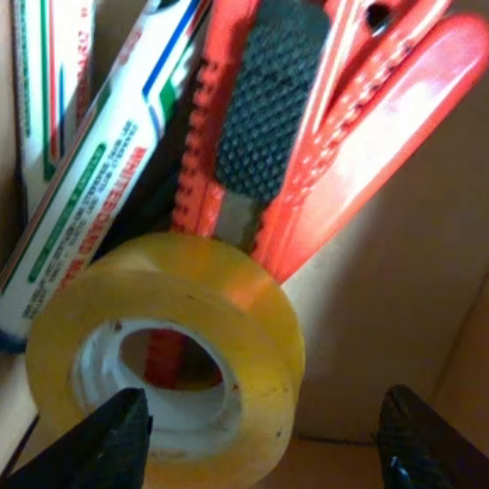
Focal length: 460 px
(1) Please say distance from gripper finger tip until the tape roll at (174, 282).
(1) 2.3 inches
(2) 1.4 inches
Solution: (2) 1.4 inches
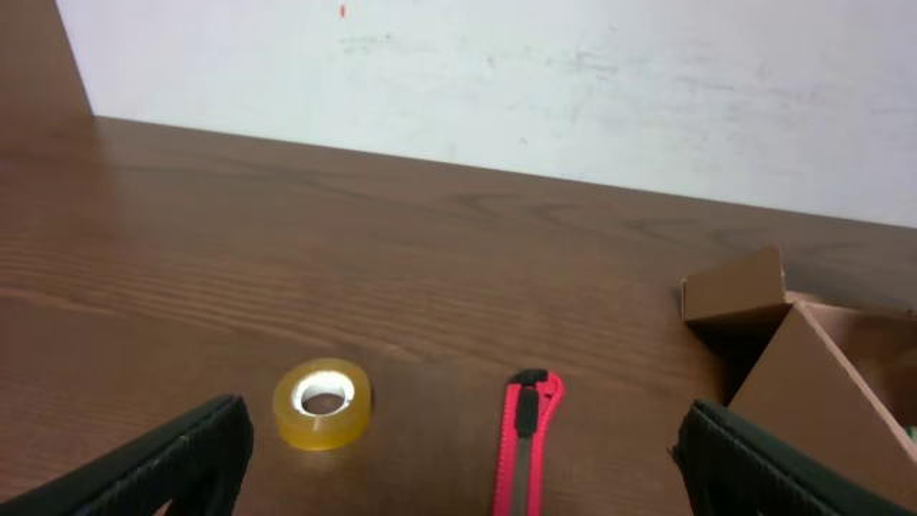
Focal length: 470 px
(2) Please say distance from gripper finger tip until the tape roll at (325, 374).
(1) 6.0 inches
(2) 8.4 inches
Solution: (2) 8.4 inches
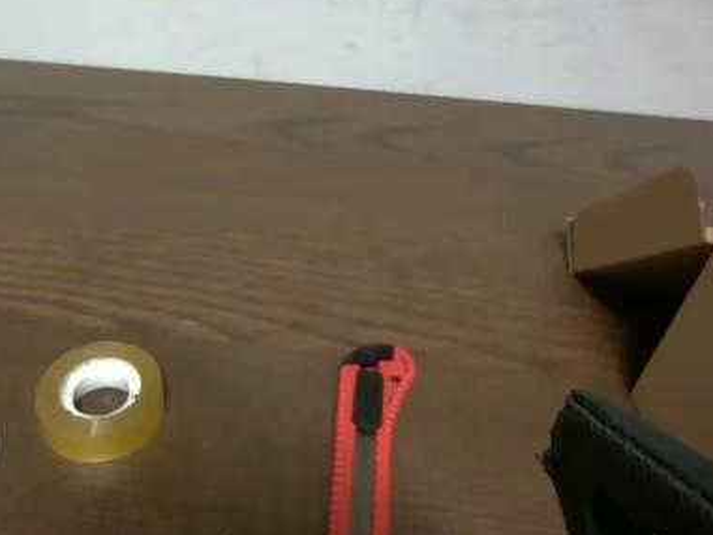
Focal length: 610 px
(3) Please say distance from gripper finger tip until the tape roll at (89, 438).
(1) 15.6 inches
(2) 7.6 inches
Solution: (2) 7.6 inches
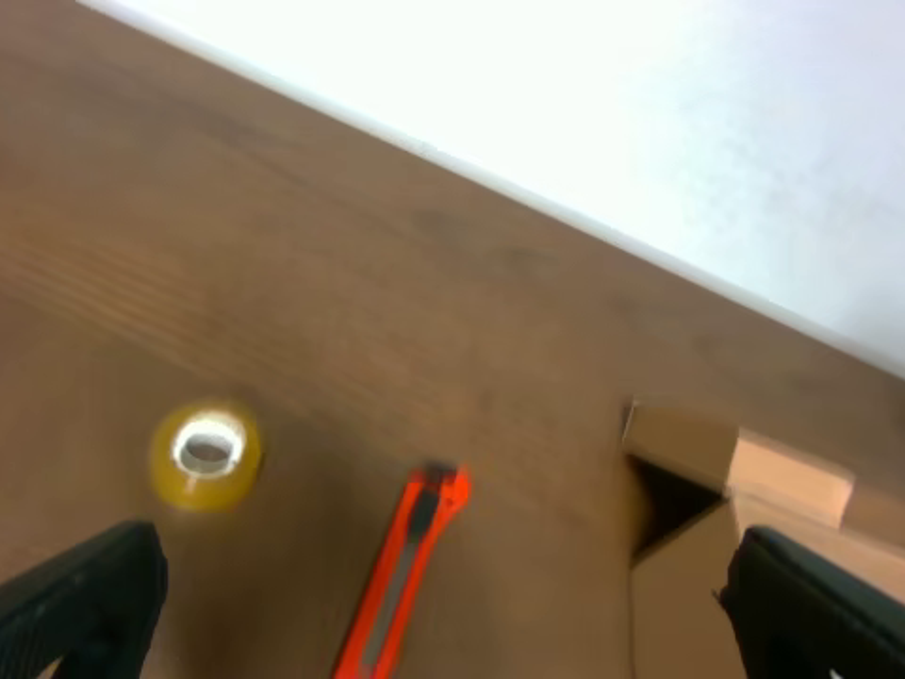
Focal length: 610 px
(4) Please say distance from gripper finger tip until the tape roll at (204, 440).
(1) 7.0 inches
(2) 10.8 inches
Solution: (2) 10.8 inches
